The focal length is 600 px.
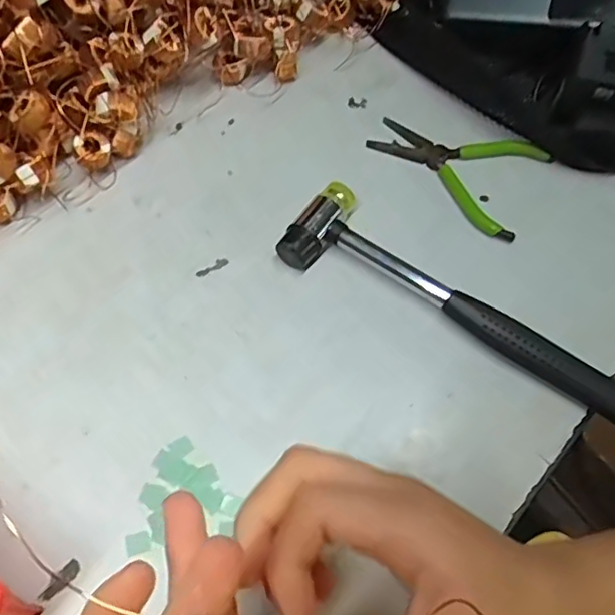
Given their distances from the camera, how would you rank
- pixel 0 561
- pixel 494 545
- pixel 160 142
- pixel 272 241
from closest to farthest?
1. pixel 494 545
2. pixel 0 561
3. pixel 272 241
4. pixel 160 142

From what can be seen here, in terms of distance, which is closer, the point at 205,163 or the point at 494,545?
the point at 494,545

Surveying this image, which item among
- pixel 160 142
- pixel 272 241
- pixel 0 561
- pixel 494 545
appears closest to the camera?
pixel 494 545

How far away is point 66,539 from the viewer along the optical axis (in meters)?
0.30

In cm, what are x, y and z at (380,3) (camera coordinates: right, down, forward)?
(5.5, -23.0, 45.5)

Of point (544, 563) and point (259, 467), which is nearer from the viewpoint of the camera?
point (544, 563)

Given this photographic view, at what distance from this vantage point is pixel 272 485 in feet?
0.74

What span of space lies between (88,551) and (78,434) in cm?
6.1

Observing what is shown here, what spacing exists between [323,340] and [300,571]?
172 millimetres

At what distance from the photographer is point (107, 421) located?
1.083ft

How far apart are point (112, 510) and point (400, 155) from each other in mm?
287

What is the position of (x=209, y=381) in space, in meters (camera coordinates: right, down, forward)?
(-0.056, 0.042, 0.341)

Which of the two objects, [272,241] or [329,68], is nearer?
[272,241]

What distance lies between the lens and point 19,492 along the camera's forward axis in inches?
12.28

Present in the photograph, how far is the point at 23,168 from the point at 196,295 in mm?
130

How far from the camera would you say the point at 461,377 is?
346 millimetres

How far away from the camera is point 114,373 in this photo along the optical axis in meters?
0.34

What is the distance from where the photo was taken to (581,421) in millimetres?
331

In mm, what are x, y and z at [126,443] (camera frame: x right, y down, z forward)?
(-98, 73, 324)

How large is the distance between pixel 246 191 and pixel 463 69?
7.03 inches

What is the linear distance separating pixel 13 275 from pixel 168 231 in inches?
3.86

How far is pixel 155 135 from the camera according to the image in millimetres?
423

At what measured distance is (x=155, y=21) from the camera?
1.280 feet
